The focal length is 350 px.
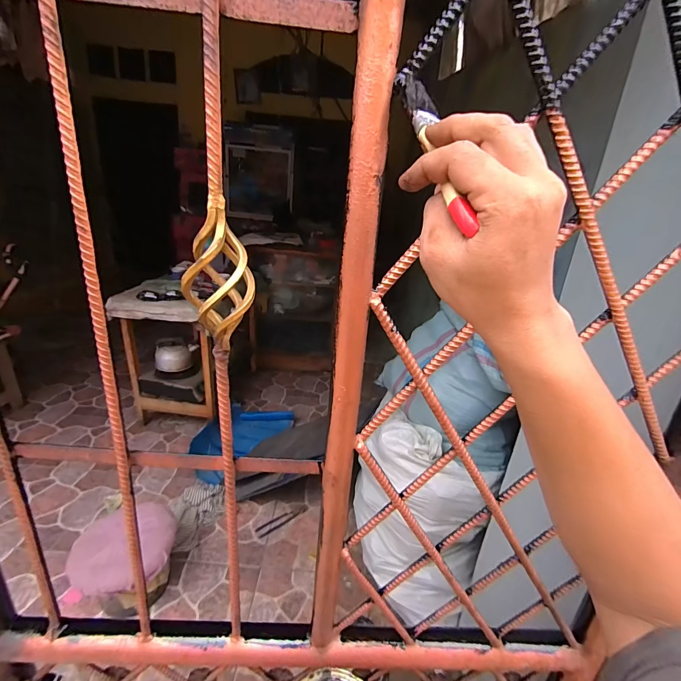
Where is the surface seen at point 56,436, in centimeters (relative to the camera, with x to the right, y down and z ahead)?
(-151.4, 50.9, 188.2)

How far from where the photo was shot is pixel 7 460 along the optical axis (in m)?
0.390

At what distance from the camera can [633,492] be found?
21.3cm

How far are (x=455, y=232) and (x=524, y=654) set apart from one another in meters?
0.650

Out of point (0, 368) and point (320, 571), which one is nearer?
point (320, 571)

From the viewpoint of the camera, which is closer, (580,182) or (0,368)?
(580,182)

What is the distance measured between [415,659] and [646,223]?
747 millimetres

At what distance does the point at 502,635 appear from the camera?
520mm

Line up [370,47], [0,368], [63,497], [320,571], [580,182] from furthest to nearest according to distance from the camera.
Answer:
[0,368] > [63,497] > [320,571] > [580,182] > [370,47]

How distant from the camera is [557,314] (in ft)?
0.672

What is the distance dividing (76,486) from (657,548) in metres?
2.119

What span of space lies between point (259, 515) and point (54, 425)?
140.0cm

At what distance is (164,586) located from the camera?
1261mm

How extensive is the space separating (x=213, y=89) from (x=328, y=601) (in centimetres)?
57.9

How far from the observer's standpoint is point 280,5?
261mm

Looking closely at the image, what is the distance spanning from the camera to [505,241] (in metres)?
0.176

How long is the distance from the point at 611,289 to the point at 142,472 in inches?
78.21

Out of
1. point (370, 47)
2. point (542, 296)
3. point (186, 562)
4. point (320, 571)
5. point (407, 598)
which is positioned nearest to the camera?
point (542, 296)

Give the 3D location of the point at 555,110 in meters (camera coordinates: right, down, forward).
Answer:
(0.165, -0.176, 0.271)

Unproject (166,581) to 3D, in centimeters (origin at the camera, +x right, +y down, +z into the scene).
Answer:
(-61.4, 85.2, 125.0)

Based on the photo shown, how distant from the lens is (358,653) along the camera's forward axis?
0.502 m

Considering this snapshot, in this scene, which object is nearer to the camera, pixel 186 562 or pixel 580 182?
pixel 580 182

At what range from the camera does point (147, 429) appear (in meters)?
2.006
